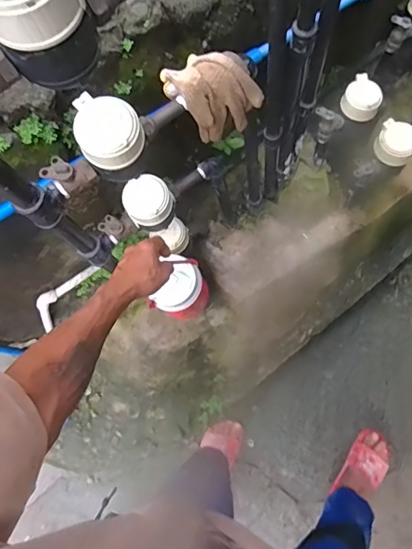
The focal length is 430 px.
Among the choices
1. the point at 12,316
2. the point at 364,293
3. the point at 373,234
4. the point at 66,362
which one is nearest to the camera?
the point at 66,362

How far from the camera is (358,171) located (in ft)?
2.967

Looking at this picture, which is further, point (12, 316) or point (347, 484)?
point (347, 484)

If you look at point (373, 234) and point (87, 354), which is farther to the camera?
point (373, 234)

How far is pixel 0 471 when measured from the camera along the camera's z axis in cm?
30.8

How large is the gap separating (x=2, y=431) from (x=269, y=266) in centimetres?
85.0

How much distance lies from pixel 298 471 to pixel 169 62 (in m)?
1.173

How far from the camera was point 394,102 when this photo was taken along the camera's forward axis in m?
1.208

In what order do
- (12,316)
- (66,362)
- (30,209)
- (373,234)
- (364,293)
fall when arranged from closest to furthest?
(66,362)
(30,209)
(12,316)
(373,234)
(364,293)

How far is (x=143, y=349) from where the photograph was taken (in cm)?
113.1

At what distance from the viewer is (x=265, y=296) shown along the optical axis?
112.4 cm

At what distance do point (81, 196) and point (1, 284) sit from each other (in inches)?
10.30

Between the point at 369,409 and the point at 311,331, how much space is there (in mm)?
335

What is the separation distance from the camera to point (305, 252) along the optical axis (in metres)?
1.108

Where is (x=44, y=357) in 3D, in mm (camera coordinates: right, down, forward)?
(-160, 82, 442)

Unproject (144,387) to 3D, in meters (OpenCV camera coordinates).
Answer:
(-0.166, 0.310, 1.207)

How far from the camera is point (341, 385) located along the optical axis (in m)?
1.357

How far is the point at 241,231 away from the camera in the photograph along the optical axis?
1.122m

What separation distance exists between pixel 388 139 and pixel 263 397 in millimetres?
797

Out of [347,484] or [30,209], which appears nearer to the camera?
[30,209]

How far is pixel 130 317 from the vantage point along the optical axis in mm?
1137

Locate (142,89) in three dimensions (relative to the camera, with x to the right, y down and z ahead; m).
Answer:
(-0.109, -0.322, 0.743)

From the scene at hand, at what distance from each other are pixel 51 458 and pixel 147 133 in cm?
113.0
